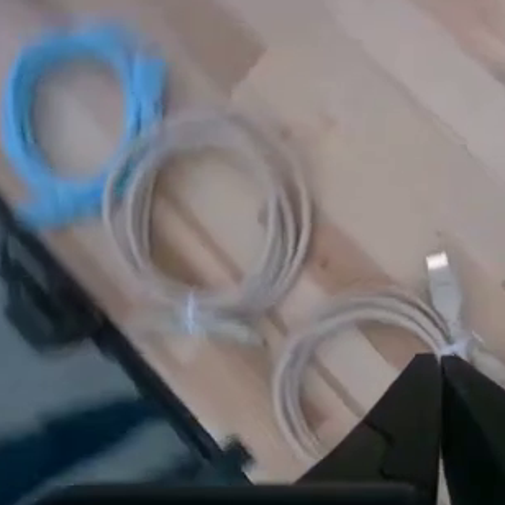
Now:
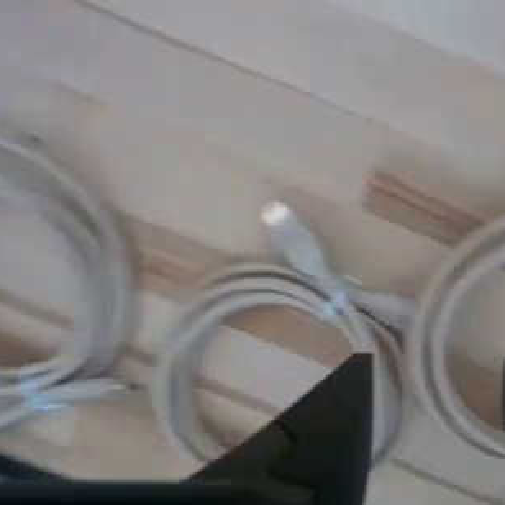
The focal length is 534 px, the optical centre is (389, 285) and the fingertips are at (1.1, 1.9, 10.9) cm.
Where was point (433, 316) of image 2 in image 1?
out of view
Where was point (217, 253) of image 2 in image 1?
[378, 270]
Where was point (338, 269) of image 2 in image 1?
[468, 323]
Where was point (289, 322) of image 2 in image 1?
[409, 346]
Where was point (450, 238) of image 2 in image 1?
out of view
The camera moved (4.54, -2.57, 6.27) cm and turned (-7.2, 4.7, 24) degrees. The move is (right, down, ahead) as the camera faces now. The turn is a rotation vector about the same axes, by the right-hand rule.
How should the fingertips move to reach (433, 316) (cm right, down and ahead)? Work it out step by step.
Match in image 1: out of view, so can't triangulate
Estimated depth ≈ 28.9 cm
Right of the camera = (x - centre x) · depth / focal length = (433 - 389) · 28.9 / 534 = 2.4 cm
Down from the camera = (y - centre y) · depth / focal length = (316 - 285) · 28.9 / 534 = 1.7 cm
Offset = (right, down, depth) - fingertips = (2.4, 1.7, 28.9) - (1.1, 1.9, 10.9) = (1.3, -0.2, 18.0) cm
Is that point where the fingertips would close? no
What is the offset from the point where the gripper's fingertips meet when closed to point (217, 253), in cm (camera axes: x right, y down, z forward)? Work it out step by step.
Match in image 1: (378, 270)
Lens distortion: small
Corrected for the turn = (378, 270) rotated by (7.2, -4.7, -24) degrees = (316, 219)
Shift in x = 316 - 217 = 99 px
Pixels from centre = 316 - 389 = -73 px
Depth = (focal length · move right - pixels from centre · move ahead) / shift = (534 · 4.54 - (-73) · 6.27) / 99 = (2424.36 - (-457.71)) / 99 = 2882.07 / 99 = 29.1 cm
Right of the camera = (x - centre x) · depth / focal length = (217 - 389) · 29.1 / 534 = -9.4 cm
Down from the camera = (y - centre y) · depth / focal length = (253 - 285) · 29.1 / 534 = -1.7 cm
Offset = (right, down, depth) - fingertips = (-9.4, -1.7, 29.1) - (1.1, 1.9, 10.9) = (-10.5, -3.6, 18.2) cm
Is that point where the fingertips would close? no
